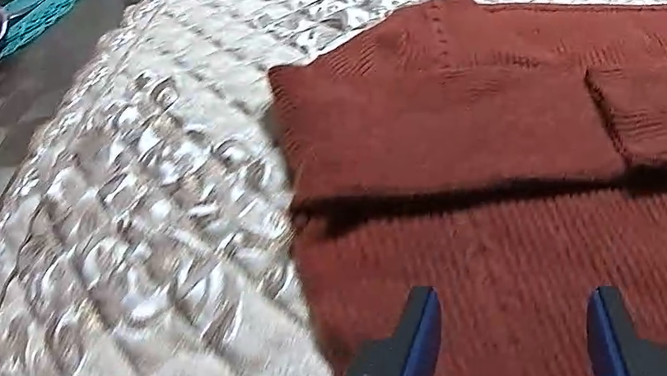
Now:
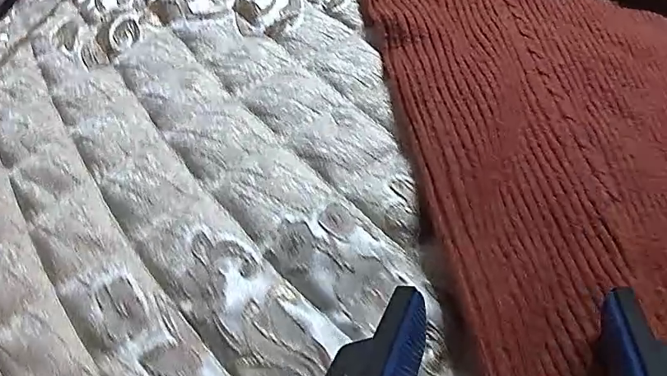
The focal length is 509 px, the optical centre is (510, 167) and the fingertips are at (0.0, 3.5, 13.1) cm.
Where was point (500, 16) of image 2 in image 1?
[473, 278]
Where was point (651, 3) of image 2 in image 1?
out of view
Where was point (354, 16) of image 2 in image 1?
[298, 305]
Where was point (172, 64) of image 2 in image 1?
out of view
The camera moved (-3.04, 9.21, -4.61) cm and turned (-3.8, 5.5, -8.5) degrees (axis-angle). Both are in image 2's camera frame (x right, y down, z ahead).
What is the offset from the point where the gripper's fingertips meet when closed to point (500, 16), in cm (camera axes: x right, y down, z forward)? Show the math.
In image 1: (473, 278)
Lens distortion: small
With the camera's turn undone = (473, 278) rotated by (3.8, -5.5, 8.5) degrees = (411, 234)
Shift in y = 234 - 16 = 218 px
Pixels from centre = 234 - 167 = 67 px
Depth = (focal length × move down - pixels from centre × move ahead) / shift = (509 × 9.21 - 67 × (-4.61)) / 218 = (4687.89 - (-308.87)) / 218 = 4996.76 / 218 = 22.9 cm
Right of the camera ≈ -0.5 cm
Down from the camera ≈ -7.0 cm
Offset = (right, down, depth) - fingertips = (-0.5, -7.0, 22.9) - (0.0, 3.5, 13.1) = (-0.5, -10.5, 9.8) cm
If I closed now, would that point be between the fingertips? no
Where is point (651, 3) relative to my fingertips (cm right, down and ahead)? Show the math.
In image 1: out of view, so can't triangulate
Estimated depth ≈ 27.4 cm
Right of the camera ≈ 8.1 cm
Down from the camera ≈ -9.4 cm
Offset = (right, down, depth) - fingertips = (8.1, -9.4, 27.4) - (0.0, 3.5, 13.1) = (8.1, -12.9, 14.3) cm
If I closed now, would that point be between the fingertips? no
